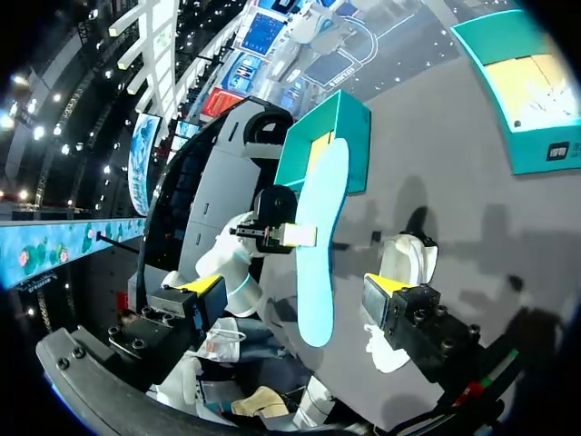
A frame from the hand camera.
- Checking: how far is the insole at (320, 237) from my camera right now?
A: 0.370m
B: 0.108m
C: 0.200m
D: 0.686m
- C: 0.200m
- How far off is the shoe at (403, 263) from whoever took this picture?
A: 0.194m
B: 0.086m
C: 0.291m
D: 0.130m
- C: 0.291m
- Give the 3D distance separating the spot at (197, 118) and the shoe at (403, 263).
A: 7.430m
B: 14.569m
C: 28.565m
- A: 7.430m
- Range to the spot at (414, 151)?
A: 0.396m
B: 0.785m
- A: 0.396m
